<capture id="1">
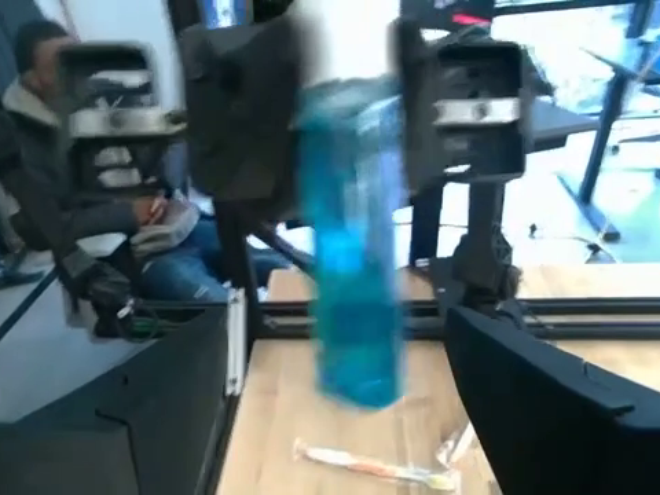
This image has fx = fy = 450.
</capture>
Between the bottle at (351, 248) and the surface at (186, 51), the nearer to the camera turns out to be the bottle at (351, 248).
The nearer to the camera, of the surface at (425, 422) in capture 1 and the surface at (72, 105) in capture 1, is the surface at (72, 105) in capture 1.
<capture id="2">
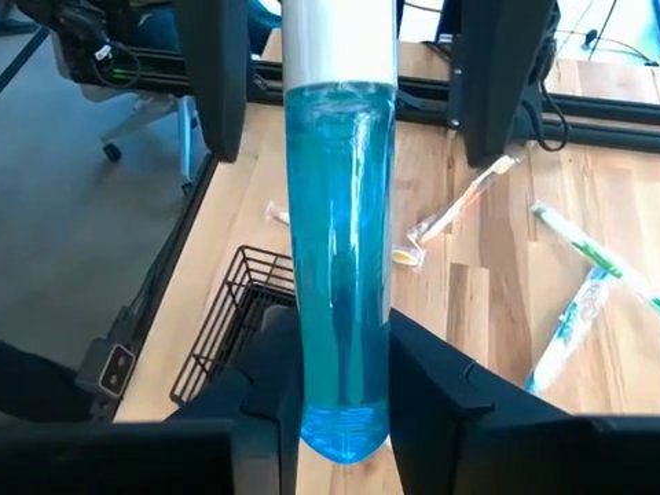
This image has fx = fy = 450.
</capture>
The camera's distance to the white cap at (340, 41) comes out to 7.9 centimetres.
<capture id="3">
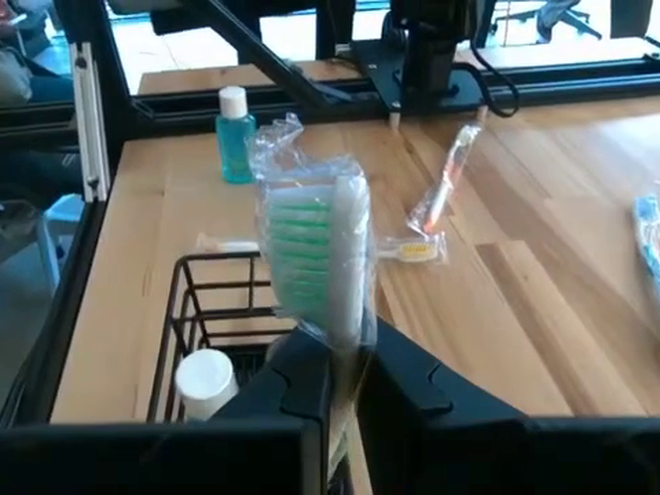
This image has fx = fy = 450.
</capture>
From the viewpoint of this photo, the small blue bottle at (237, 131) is 39.7 centimetres away.
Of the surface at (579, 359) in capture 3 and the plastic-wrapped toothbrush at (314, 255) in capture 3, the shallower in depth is the plastic-wrapped toothbrush at (314, 255) in capture 3.
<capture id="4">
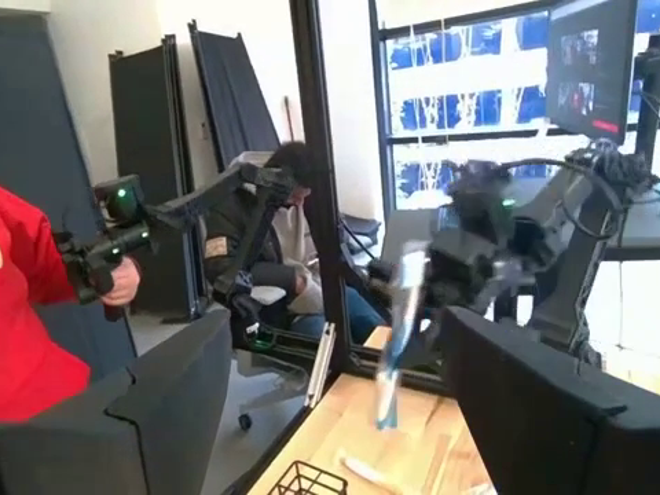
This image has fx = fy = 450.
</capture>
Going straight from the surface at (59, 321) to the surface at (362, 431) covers 182.7 centimetres.
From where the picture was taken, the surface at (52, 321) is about 195.5 centimetres away.
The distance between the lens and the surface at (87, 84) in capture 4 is 305.5 centimetres.
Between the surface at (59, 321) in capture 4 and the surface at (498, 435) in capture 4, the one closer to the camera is the surface at (498, 435) in capture 4.
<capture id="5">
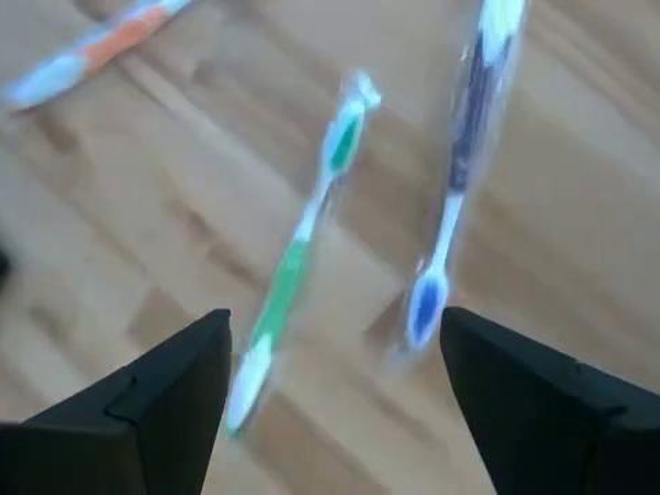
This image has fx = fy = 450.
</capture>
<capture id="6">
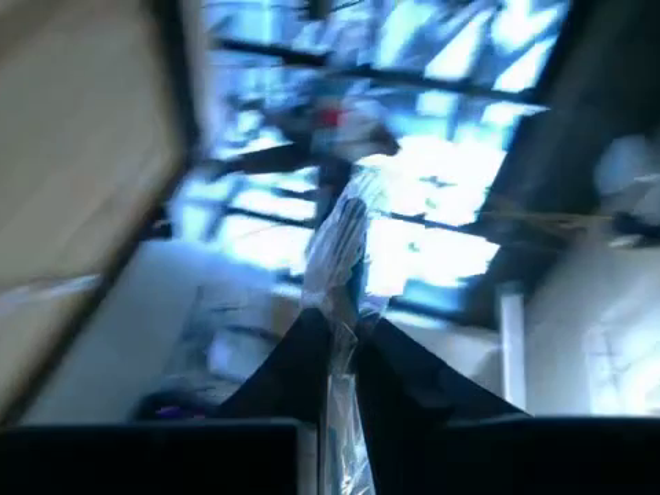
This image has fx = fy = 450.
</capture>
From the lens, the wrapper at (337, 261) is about 9.6 centimetres away.
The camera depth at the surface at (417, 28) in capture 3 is 49.2 centimetres.
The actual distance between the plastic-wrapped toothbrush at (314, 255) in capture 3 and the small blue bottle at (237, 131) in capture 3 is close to 34.0 centimetres.
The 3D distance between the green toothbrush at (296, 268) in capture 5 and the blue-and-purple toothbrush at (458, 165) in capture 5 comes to 8.5 centimetres.
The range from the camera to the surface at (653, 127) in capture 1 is 291.2 centimetres.
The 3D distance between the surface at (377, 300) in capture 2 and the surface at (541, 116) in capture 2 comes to 62.2 centimetres.
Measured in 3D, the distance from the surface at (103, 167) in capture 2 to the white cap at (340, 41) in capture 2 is 187.3 centimetres.
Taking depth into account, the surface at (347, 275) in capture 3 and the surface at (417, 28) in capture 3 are 48.5 centimetres apart.
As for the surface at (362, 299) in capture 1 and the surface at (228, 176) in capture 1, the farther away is the surface at (228, 176) in capture 1.
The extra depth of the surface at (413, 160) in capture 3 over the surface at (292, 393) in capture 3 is 40.7 centimetres.
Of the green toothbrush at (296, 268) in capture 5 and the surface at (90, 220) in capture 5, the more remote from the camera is the surface at (90, 220) in capture 5.
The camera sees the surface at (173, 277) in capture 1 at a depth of 132.7 centimetres.
